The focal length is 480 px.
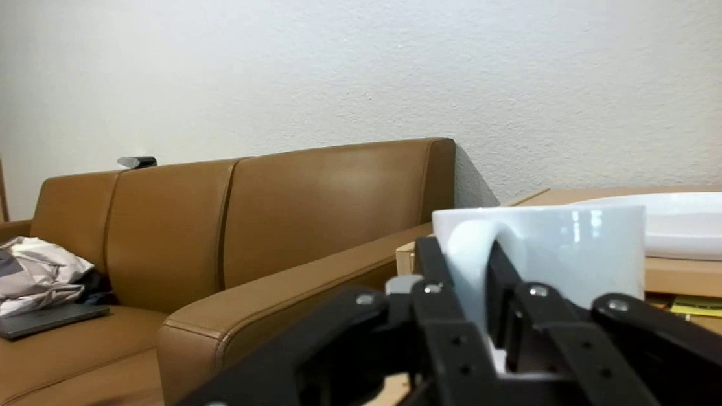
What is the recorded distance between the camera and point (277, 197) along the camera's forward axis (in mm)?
1167

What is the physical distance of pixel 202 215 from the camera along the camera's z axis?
4.310 feet

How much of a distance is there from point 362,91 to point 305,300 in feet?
2.57

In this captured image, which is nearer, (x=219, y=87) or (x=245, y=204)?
(x=245, y=204)

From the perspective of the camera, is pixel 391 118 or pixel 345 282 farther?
pixel 391 118

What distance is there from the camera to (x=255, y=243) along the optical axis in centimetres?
119.1

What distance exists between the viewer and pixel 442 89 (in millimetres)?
1045

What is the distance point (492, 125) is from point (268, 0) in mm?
696

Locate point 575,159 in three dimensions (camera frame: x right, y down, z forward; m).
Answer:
(0.419, -0.085, 0.914)

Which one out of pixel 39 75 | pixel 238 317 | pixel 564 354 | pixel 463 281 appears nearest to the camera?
pixel 564 354

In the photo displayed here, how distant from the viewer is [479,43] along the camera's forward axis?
0.99 metres

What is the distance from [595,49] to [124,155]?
152.9 centimetres

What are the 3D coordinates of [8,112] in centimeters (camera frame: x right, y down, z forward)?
(-152.6, -39.2, 213.4)

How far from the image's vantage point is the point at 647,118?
0.84 metres

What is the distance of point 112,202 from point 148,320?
1.848ft

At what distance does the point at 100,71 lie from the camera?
67.96 inches

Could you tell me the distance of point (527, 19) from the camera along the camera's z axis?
0.93 meters

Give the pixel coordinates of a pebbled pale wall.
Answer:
[320,69]
